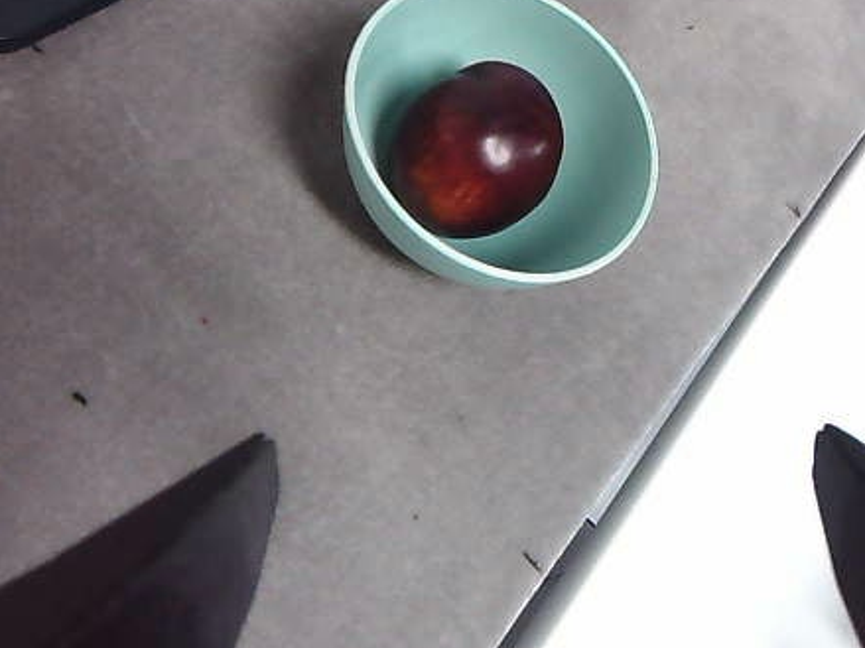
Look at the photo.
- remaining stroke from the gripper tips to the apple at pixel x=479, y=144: 19.6 centimeters
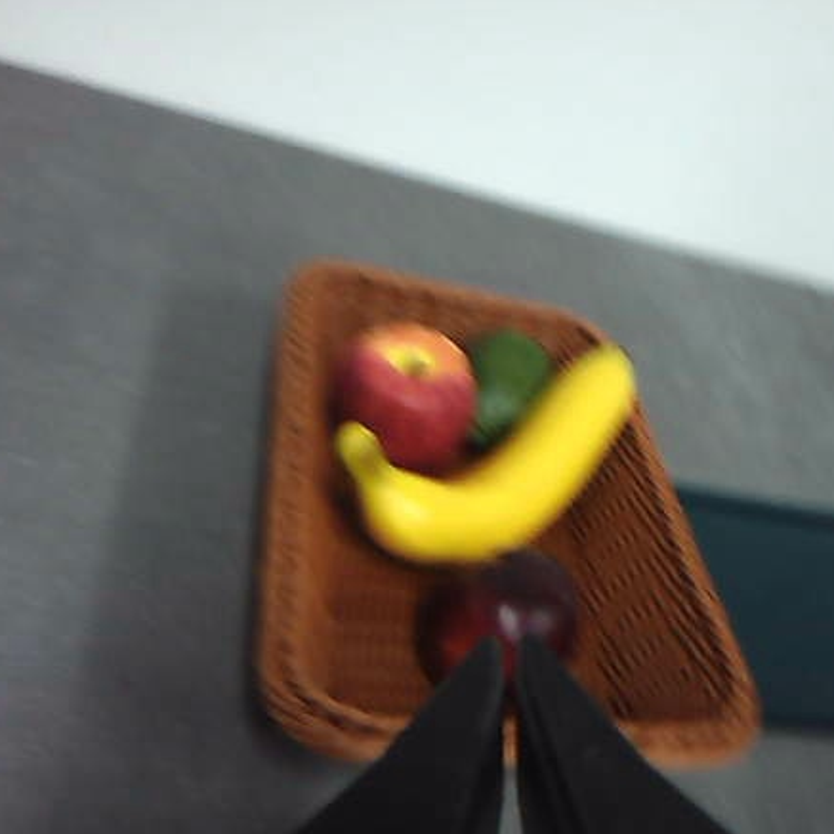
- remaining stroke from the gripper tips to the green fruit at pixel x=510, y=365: 33.4 centimeters
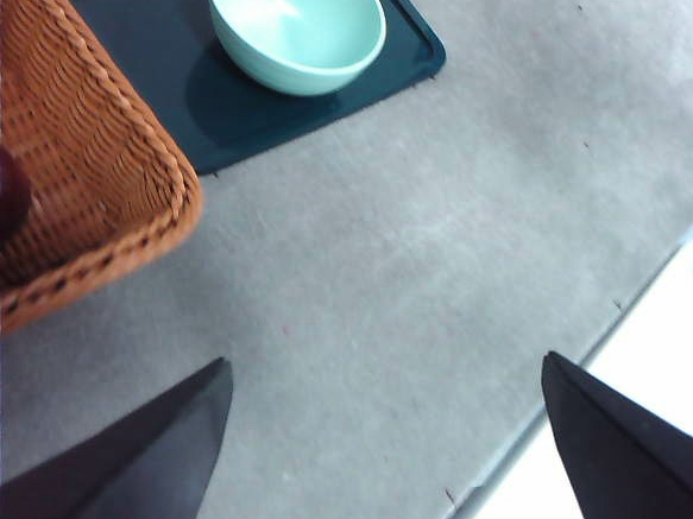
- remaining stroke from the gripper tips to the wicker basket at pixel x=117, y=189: 18.0 centimeters
